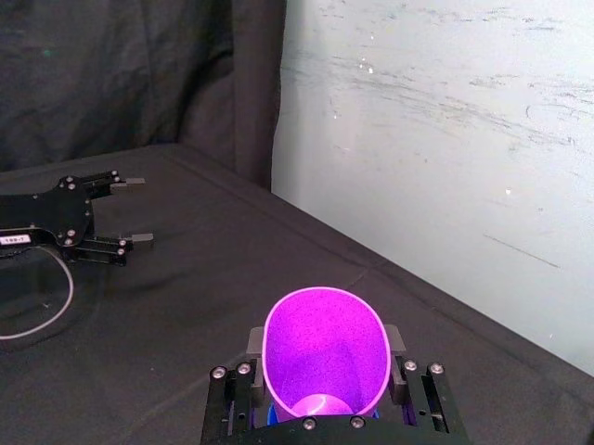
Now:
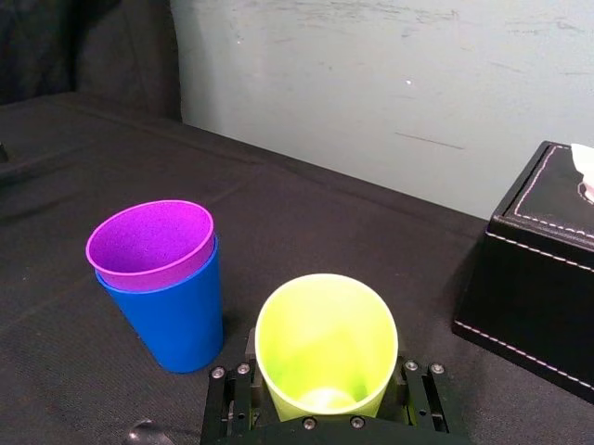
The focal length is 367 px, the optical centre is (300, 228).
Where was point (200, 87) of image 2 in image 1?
[287, 147]
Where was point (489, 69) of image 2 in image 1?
out of view
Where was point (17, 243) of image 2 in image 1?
[141, 322]
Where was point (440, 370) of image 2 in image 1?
on the gripper
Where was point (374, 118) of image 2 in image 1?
[463, 216]
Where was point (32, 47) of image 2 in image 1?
[155, 105]
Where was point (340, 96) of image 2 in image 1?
[430, 188]
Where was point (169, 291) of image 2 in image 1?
out of view
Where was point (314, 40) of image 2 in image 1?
[413, 132]
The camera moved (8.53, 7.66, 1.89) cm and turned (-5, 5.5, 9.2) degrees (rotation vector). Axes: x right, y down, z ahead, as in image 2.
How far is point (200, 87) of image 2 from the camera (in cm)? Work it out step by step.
Match in image 1: (287, 147)
Lens distortion: small
With the camera's turn undone = (287, 147) rotated by (5, -5.5, -9.2) degrees = (235, 118)
Disparity in x = 235 - 200 = 35 px
Pixels from centre = 235 - 300 = -65 px
Depth = (focal length × move right - pixels from centre × move ahead) / disparity = (367 × 8.53 - (-65) × 1.89) / 35 = (3130.51 - (-122.85)) / 35 = 3253.36 / 35 = 93.0 cm
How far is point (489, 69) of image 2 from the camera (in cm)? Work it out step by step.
Match in image 1: out of view, so can't triangulate
Estimated depth ≈ 50.7 cm
